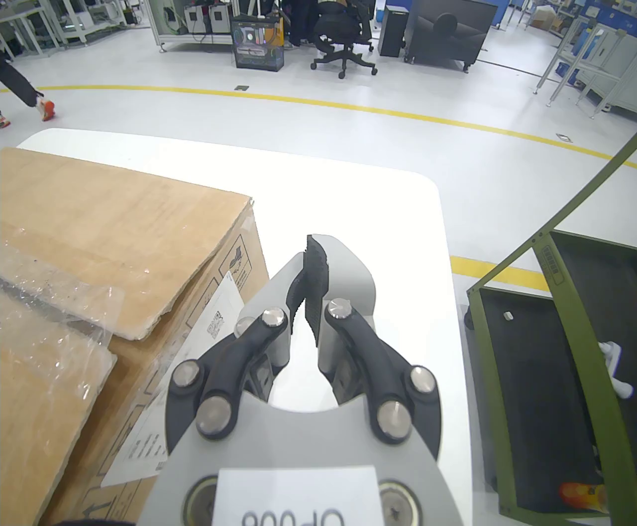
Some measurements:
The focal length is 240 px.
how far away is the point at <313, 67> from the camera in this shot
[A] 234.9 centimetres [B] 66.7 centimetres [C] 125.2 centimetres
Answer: [A]
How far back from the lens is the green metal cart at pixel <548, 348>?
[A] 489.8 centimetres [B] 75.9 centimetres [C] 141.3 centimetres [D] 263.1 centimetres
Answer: [B]
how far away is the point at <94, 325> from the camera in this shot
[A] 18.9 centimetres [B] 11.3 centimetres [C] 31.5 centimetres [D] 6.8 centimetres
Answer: [B]
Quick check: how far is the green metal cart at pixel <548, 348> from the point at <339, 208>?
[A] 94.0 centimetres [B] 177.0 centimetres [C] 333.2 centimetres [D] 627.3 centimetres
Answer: [A]
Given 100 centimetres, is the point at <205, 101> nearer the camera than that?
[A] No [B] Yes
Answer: [A]
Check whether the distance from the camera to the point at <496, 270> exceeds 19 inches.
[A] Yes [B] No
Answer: [A]
